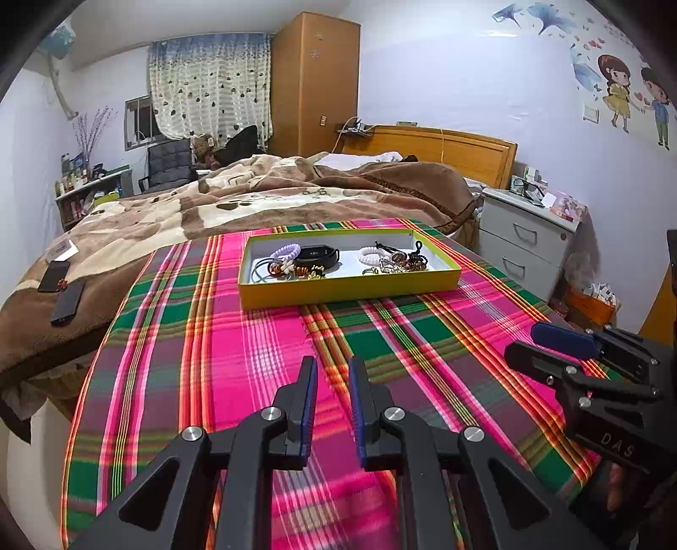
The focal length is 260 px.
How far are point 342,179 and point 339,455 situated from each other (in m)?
1.20

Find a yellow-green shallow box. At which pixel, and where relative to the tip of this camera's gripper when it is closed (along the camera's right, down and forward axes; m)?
(347,288), offset (0.014, -0.043, 0.161)

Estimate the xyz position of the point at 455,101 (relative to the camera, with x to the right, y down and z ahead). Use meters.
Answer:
(0.735, -1.191, 1.135)

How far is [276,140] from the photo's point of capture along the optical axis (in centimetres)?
217.4

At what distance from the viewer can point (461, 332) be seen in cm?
26.0

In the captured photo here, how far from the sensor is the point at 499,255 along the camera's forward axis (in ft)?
2.83

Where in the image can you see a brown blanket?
[262, 199]

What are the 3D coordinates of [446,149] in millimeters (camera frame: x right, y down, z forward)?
(654, -860, 1256)

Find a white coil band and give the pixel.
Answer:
(370,255)

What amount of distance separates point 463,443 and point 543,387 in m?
0.22

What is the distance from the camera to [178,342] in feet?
0.74

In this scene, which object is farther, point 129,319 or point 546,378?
point 129,319

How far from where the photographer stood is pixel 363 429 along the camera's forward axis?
0.07m

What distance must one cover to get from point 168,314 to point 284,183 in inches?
39.50

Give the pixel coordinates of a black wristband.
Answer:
(317, 256)

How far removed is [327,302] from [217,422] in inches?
7.02

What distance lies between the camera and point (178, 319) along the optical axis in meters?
0.26

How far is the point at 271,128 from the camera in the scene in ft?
7.17

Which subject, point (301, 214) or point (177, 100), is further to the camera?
point (177, 100)

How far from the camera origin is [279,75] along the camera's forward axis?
1744 millimetres

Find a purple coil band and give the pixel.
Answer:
(284, 253)

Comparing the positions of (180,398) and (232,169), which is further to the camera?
(232,169)
